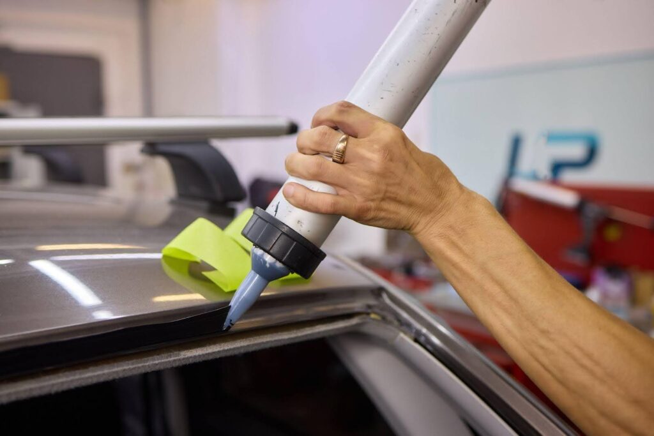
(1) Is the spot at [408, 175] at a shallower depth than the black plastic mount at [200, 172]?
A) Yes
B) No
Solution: A) Yes
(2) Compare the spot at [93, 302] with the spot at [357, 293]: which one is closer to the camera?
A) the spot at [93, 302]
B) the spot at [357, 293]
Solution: A) the spot at [93, 302]
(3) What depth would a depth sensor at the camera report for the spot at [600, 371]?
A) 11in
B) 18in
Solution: B) 18in
